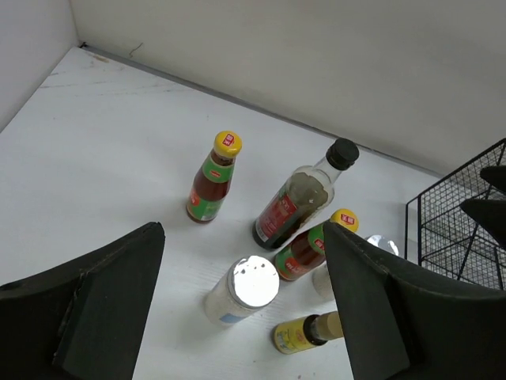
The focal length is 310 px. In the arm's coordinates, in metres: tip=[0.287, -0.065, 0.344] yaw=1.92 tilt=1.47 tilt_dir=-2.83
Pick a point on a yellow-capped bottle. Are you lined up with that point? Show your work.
Yellow-capped bottle: at (211, 182)
Going straight down, the gripper lands at: (173, 334)
Offset right in the picture ≈ 0.013 m
Offset up in the picture ≈ 0.164 m
Picture right, in the arm's axes = (cos(yaw), sin(yaw)) = (cos(1.92), sin(1.92)) = (-0.342, 0.940)
Picture up, in the arm's axes = (-sin(yaw), cos(yaw)) = (-0.940, -0.342)
Move = offset right × picture right + offset up × picture up = 0.013 × (-0.342, 0.940) + 0.164 × (-0.940, -0.342) = (-0.159, -0.044) m
Target = tip + move = (0.287, -0.065) + (-0.159, -0.044) = (0.128, -0.109) m
Length of the move = √((-0.159)² + (-0.044)²) = 0.165 m
Lined up (within 0.02 m)? 0.165 ≥ 0.02, so no
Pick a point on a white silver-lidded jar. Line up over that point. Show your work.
White silver-lidded jar: at (248, 286)
Going straight down, the gripper lands at: (173, 334)
Offset right in the picture ≈ 0.058 m
Offset up in the picture ≈ 0.028 m
Picture right, in the arm's axes = (cos(yaw), sin(yaw)) = (cos(1.92), sin(1.92)) = (-0.342, 0.940)
Picture up, in the arm's axes = (-sin(yaw), cos(yaw)) = (-0.940, -0.342)
Move = offset right × picture right + offset up × picture up = 0.058 × (-0.342, 0.940) + 0.028 × (-0.940, -0.342) = (-0.046, 0.045) m
Target = tip + move = (0.287, -0.065) + (-0.046, 0.045) = (0.241, -0.020) m
Length of the move = √((-0.046)² + 0.045²) = 0.064 m
Lined up before moving (within 0.02 m)? 0.064 ≥ 0.02, so no
